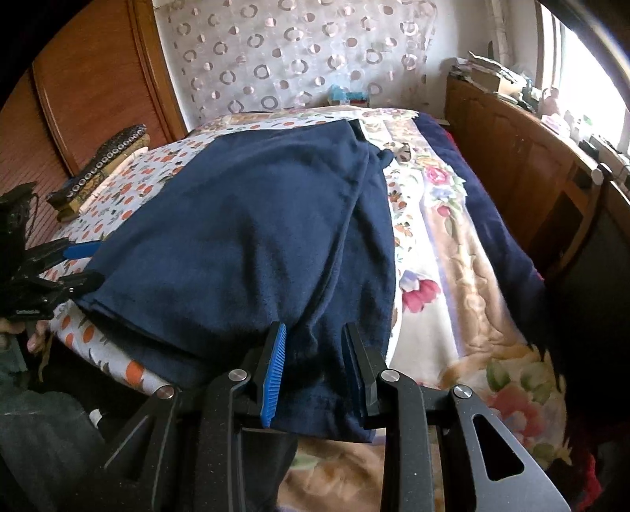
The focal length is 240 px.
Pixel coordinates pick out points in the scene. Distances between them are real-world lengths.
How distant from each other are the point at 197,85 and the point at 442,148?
2149 mm

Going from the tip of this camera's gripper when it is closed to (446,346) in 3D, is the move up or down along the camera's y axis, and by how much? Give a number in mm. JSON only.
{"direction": "down", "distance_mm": 106}

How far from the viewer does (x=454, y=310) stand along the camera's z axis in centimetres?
43.1

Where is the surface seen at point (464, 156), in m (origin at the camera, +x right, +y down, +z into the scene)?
(1.167, -0.869, 1.493)

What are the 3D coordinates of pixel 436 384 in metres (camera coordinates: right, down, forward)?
(0.216, 0.200, 0.357)

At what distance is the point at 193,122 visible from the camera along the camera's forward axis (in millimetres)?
1930

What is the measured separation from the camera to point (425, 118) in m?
1.103

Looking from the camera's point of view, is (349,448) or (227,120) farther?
(227,120)

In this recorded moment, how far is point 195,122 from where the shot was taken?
193.4 cm

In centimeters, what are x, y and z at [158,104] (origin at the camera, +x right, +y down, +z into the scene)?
(-89.8, -96.3, 98.1)

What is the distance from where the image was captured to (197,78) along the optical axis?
5.127ft

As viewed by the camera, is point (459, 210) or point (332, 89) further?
point (332, 89)

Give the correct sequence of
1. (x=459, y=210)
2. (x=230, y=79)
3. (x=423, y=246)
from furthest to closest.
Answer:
(x=230, y=79) > (x=459, y=210) > (x=423, y=246)

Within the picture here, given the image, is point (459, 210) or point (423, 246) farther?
point (459, 210)

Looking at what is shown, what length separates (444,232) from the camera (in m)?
0.573

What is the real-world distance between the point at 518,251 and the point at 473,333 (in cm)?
31.6

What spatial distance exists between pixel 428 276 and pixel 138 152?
742 millimetres

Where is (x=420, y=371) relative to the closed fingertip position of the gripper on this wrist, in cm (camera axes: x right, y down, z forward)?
(18.6, 14.1, 24.4)

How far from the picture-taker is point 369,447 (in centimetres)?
28.9

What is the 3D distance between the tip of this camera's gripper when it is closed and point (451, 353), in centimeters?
37.5

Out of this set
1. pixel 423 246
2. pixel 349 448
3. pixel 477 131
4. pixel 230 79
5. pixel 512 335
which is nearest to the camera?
pixel 349 448

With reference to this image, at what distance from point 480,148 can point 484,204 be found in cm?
103.7

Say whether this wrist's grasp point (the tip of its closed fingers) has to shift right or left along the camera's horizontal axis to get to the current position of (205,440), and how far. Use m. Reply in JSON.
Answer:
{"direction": "left", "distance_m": 0.031}

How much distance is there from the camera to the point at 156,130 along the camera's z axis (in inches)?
40.88

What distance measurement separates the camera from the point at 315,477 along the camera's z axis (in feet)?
0.870

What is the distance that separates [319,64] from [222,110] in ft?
3.221

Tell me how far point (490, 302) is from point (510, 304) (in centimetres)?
5.4
